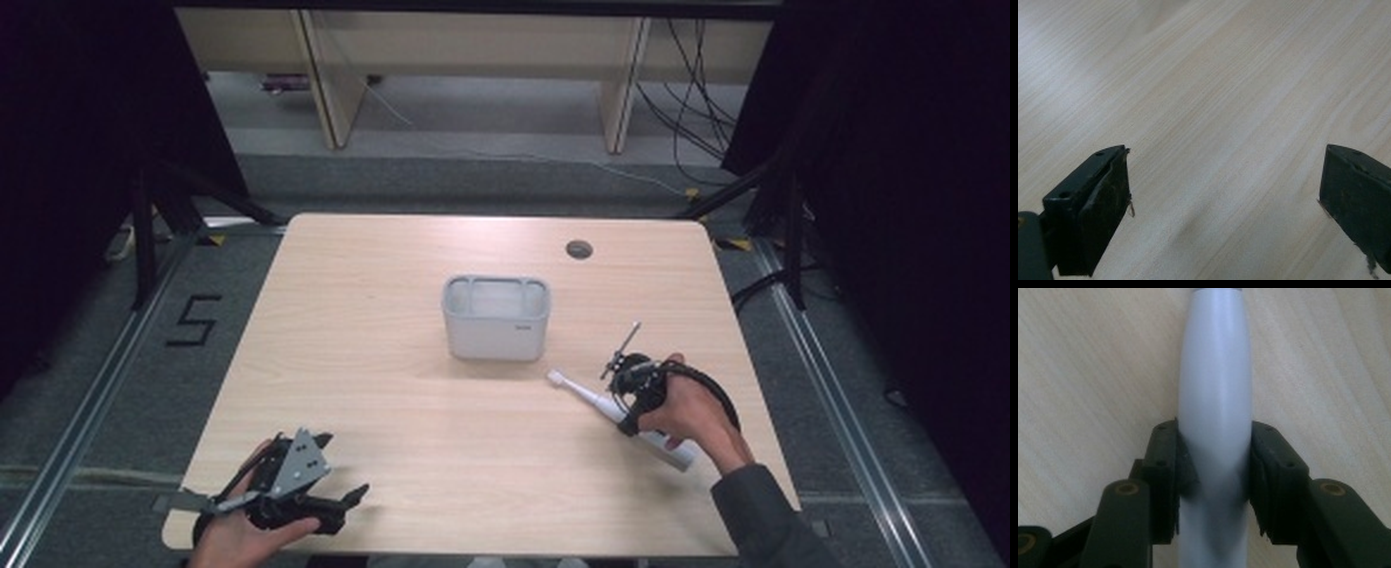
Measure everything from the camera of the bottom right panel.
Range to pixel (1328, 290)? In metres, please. I'd say 0.11 metres.
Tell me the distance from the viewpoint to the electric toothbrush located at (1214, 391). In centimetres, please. The camera is 8 centimetres from the electric toothbrush located at (1214, 391).
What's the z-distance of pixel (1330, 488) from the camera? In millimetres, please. About 71 millimetres.
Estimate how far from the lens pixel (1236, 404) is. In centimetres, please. It's about 8 centimetres away.
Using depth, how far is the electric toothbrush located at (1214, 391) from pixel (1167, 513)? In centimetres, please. Close to 4 centimetres.
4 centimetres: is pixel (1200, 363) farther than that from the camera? Yes
